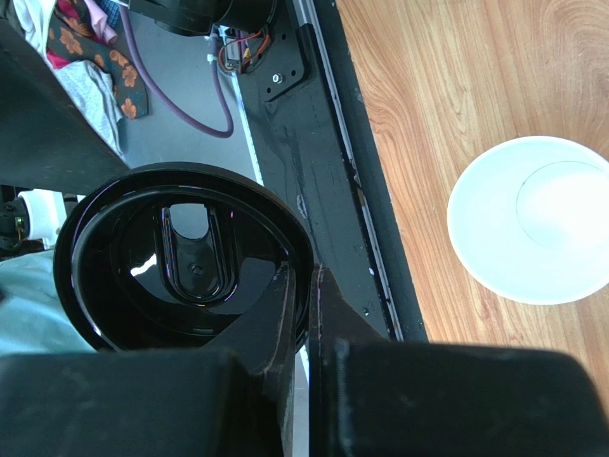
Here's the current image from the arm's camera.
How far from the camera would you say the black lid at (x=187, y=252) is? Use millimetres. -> approximately 153mm
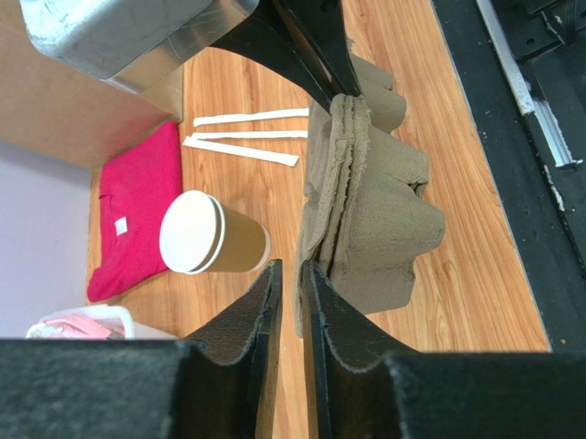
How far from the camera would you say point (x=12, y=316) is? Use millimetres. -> approximately 636mm
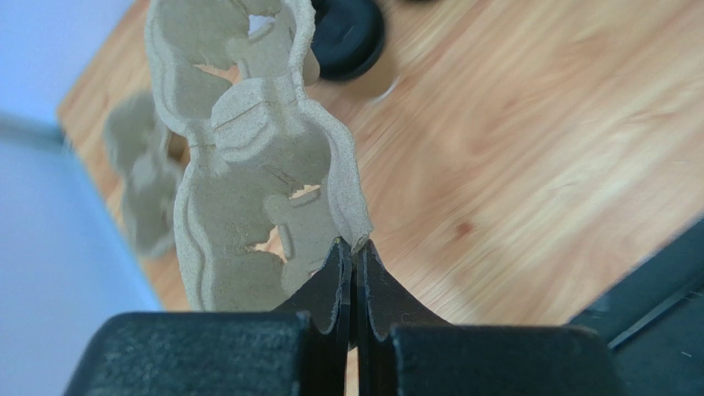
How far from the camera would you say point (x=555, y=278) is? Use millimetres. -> approximately 311mm
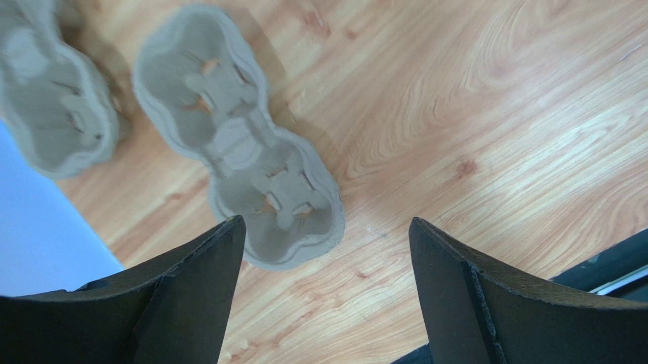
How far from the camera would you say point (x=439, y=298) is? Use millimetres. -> approximately 110mm
